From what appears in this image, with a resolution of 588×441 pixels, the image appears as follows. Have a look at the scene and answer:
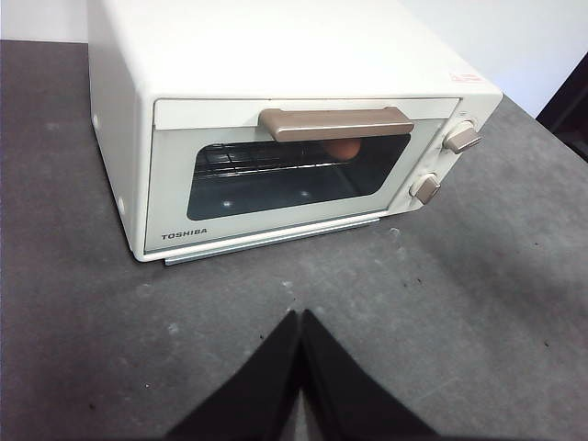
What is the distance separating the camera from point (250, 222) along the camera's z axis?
412 millimetres

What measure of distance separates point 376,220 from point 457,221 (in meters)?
0.16

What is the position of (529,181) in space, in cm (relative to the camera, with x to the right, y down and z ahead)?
(41.7, -7.2, 76.5)

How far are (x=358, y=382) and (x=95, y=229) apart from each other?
0.40 metres

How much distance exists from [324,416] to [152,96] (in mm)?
233

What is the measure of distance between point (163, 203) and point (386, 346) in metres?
0.26

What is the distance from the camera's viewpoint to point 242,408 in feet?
0.24

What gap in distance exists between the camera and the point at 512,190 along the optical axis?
2.378ft

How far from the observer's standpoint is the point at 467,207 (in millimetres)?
647

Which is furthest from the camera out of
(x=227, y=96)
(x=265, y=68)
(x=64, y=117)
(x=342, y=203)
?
(x=64, y=117)

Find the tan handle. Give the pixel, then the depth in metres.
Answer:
(336, 123), 0.316 metres

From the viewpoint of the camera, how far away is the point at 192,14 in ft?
1.10

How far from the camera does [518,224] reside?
658mm

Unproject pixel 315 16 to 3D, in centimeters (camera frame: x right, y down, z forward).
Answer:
(1.4, -20.2, 41.4)

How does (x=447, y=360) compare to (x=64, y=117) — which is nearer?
(x=447, y=360)

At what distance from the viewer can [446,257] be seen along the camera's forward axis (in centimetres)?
55.2

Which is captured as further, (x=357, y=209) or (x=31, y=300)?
(x=357, y=209)

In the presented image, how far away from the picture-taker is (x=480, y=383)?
434 mm
